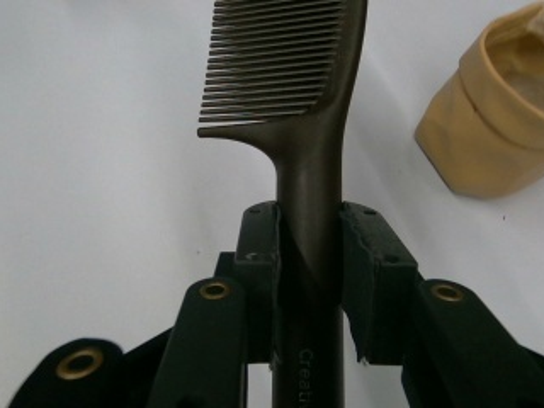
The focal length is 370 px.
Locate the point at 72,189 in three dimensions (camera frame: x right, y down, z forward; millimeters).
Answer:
(-115, -8, 211)

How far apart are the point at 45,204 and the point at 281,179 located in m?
0.175

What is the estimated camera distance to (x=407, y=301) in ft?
0.229

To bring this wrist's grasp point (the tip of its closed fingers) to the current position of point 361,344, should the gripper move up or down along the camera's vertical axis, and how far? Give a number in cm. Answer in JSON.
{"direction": "down", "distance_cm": 2.2}

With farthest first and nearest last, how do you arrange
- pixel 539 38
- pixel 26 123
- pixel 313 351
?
pixel 26 123 → pixel 539 38 → pixel 313 351

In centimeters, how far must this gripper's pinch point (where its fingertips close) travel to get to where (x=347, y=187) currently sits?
11.0

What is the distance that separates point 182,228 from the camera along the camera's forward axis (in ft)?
0.668

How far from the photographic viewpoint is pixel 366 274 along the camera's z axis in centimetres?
7.3

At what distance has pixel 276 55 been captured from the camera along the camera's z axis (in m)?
0.095

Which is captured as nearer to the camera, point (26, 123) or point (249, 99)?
point (249, 99)

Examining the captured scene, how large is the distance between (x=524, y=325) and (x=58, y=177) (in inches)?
10.50

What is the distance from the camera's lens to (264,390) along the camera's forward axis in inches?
6.94

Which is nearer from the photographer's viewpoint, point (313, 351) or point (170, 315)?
point (313, 351)

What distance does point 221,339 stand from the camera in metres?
0.056

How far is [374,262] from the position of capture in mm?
70

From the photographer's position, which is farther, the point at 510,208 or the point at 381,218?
the point at 510,208

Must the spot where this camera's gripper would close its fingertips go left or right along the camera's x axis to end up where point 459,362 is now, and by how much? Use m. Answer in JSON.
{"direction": "right", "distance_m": 0.017}

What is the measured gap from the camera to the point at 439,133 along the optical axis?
198 mm

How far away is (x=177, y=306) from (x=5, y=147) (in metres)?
0.145

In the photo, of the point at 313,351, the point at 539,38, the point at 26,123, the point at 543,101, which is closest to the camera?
the point at 313,351

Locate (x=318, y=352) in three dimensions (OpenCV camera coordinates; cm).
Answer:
(1.0, 3.3, 8.2)

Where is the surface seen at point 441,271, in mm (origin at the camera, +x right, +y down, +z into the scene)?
(91, 36, 198)

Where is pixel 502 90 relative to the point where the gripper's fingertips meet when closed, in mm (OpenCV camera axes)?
(86, -53, 39)

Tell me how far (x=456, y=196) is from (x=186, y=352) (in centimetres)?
20.3

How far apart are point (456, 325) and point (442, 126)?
0.161 meters

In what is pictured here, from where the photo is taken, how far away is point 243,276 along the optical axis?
70 millimetres

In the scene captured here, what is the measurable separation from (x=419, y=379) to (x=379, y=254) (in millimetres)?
23
